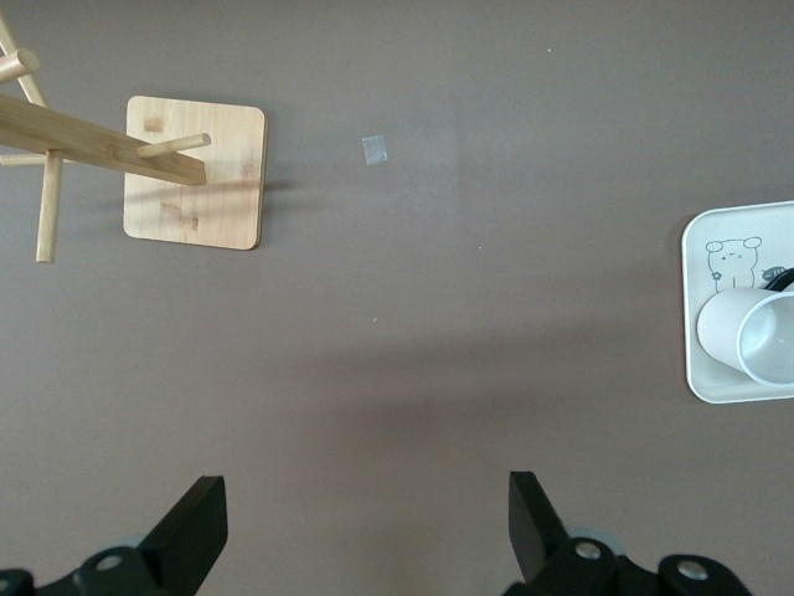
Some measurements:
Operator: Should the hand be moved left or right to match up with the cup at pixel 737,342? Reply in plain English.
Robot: Right, no doubt.
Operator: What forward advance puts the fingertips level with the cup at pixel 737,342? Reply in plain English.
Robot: About 30 cm.
